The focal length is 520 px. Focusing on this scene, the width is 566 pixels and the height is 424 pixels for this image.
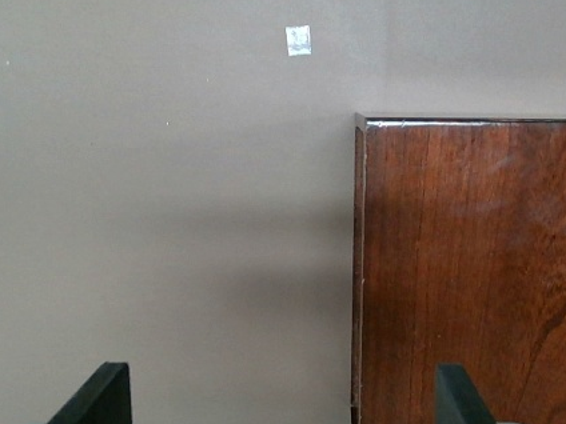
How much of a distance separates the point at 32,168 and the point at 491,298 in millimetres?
493

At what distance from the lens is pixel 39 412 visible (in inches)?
25.40

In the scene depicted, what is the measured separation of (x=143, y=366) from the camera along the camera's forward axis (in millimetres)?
621

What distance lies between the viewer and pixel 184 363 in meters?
0.61

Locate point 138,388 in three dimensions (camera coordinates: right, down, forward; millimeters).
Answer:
(-169, 207, 627)

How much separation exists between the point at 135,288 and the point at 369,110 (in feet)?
1.08

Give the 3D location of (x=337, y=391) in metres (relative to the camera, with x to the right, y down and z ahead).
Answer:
(0.063, 0.207, 0.605)

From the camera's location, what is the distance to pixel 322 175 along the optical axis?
55.8 cm

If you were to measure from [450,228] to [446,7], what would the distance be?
28.2cm

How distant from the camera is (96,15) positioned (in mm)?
545

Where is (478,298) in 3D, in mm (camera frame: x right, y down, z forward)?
(136, 60, 355)

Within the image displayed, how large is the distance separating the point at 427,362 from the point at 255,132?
300 mm

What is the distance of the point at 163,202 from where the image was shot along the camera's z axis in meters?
0.58

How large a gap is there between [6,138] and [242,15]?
0.961ft

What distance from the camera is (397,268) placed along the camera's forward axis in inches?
14.01

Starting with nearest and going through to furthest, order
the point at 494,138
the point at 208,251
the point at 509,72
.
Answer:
the point at 494,138
the point at 509,72
the point at 208,251

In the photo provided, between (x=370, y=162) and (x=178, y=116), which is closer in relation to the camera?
(x=370, y=162)

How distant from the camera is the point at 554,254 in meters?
0.34

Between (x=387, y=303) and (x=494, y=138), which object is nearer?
(x=494, y=138)

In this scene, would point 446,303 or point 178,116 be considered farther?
point 178,116

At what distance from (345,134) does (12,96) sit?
1.188ft

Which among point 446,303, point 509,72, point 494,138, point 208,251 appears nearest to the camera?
point 494,138

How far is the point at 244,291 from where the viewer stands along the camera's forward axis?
0.59 m
